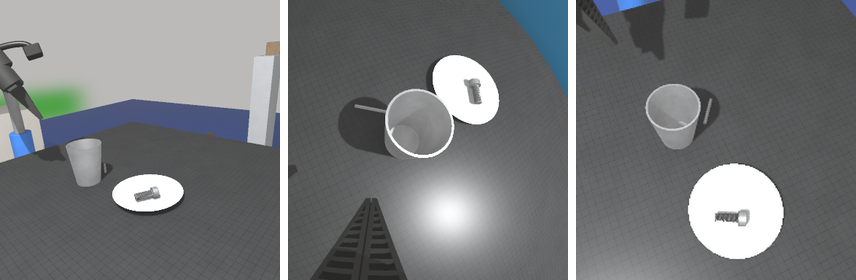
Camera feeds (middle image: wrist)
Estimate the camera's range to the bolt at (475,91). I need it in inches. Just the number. 15
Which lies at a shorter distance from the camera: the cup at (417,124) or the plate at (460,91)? cup
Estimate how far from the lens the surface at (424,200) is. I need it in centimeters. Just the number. 31
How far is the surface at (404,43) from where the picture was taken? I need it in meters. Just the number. 0.38
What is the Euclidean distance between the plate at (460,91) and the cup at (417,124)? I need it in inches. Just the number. 5
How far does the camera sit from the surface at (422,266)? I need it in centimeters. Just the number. 29
